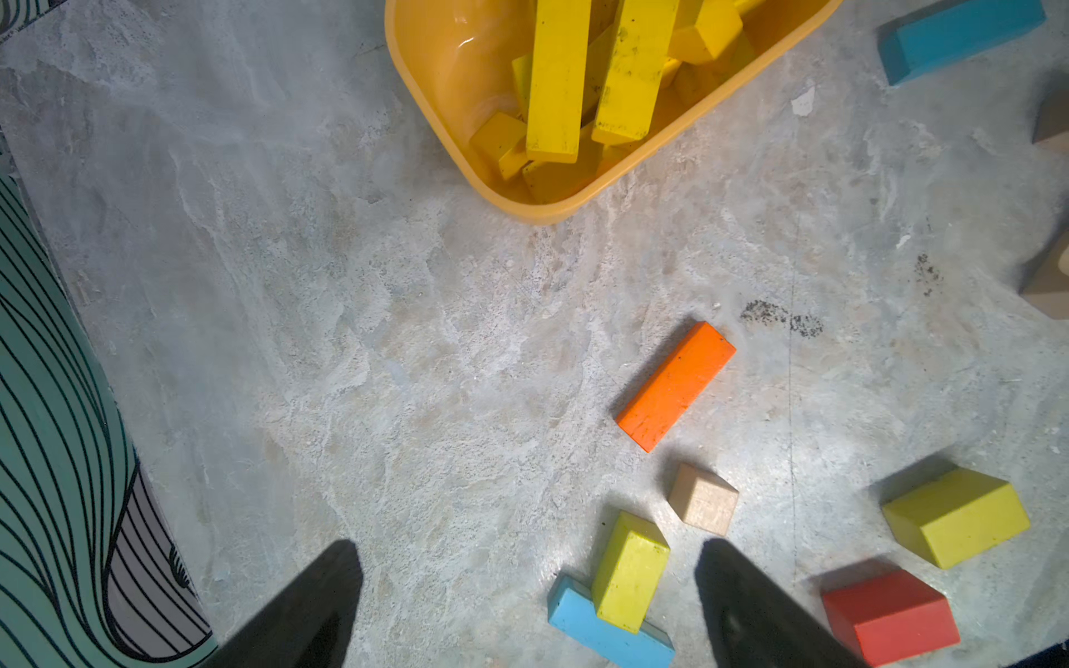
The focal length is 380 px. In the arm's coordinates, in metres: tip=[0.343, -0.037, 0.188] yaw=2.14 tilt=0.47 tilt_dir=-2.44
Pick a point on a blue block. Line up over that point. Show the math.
Blue block: pixel (974, 26)
Going straight down, the gripper lands at: (545, 412)
Gap right in the image ≈ 0.274 m
Gap up in the image ≈ 0.235 m
Image right, in the arm's axes = (cos(yaw), sin(yaw)) = (cos(2.14), sin(2.14)) = (-0.539, 0.842)
Image up, in the arm's axes = (-sin(yaw), cos(yaw)) = (-0.842, -0.539)
Move = gap right × image right + gap up × image up = 0.274 × (-0.539, 0.842) + 0.235 × (-0.842, -0.539) = (-0.346, 0.104) m
New position = tip + move = (0.343, -0.037) + (-0.346, 0.104) = (-0.003, 0.067) m
Length of the move = √((-0.346)² + 0.104²) = 0.361 m
Already lined up (within 0.02 m)? 0.361 ≥ 0.02, so no
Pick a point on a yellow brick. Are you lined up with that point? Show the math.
Yellow brick: pixel (562, 21)
Going straight down, the gripper lands at: (545, 412)
Gap right in the image ≈ 0.011 m
Gap up in the image ≈ 0.212 m
Image right, in the arm's axes = (cos(yaw), sin(yaw)) = (cos(2.14), sin(2.14)) = (-0.539, 0.842)
Image up, in the arm's axes = (-sin(yaw), cos(yaw)) = (-0.842, -0.539)
Move = gap right × image right + gap up × image up = 0.011 × (-0.539, 0.842) + 0.212 × (-0.842, -0.539) = (-0.184, -0.105) m
New position = tip + move = (0.343, -0.037) + (-0.184, -0.105) = (0.159, -0.142) m
Length of the move = √((-0.184)² + (-0.105)²) = 0.212 m
Lined up (within 0.02 m)? 0.212 ≥ 0.02, so no
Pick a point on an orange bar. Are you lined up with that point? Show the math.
Orange bar: pixel (703, 353)
Going straight down, the gripper lands at: (545, 412)
Gap right in the image ≈ 0.105 m
Gap up in the image ≈ 0.040 m
Image right, in the arm's axes = (cos(yaw), sin(yaw)) = (cos(2.14), sin(2.14)) = (-0.539, 0.842)
Image up, in the arm's axes = (-sin(yaw), cos(yaw)) = (-0.842, -0.539)
Move = gap right × image right + gap up × image up = 0.105 × (-0.539, 0.842) + 0.040 × (-0.842, -0.539) = (-0.090, 0.067) m
New position = tip + move = (0.343, -0.037) + (-0.090, 0.067) = (0.253, 0.030) m
Length of the move = √((-0.090)² + 0.067²) = 0.112 m
Lined up (within 0.02 m)? 0.112 ≥ 0.02, so no
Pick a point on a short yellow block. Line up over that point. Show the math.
Short yellow block: pixel (636, 553)
Going straight down, the gripper lands at: (545, 412)
Gap right in the image ≈ 0.058 m
Gap up in the image ≈ -0.079 m
Image right, in the arm's axes = (cos(yaw), sin(yaw)) = (cos(2.14), sin(2.14)) = (-0.539, 0.842)
Image up, in the arm's axes = (-sin(yaw), cos(yaw)) = (-0.842, -0.539)
Move = gap right × image right + gap up × image up = 0.058 × (-0.539, 0.842) + (-0.079) × (-0.842, -0.539) = (0.035, 0.091) m
New position = tip + move = (0.343, -0.037) + (0.035, 0.091) = (0.378, 0.054) m
Length of the move = √(0.035² + 0.091²) = 0.097 m
Already lined up (within 0.02 m)? 0.097 ≥ 0.02, so no
